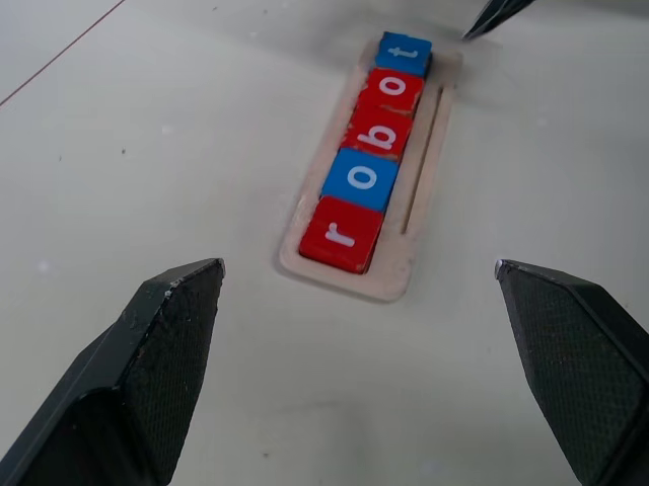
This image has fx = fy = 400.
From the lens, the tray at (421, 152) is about 21.3 cm away.
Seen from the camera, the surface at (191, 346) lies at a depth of 7.9 cm.
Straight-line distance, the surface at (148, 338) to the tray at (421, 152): 18.2 cm.
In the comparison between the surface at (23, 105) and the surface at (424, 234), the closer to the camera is the surface at (424, 234).
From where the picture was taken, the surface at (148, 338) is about 6.3 cm away.
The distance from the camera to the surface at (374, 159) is 20.5 cm.
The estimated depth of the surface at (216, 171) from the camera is 21.0 cm.
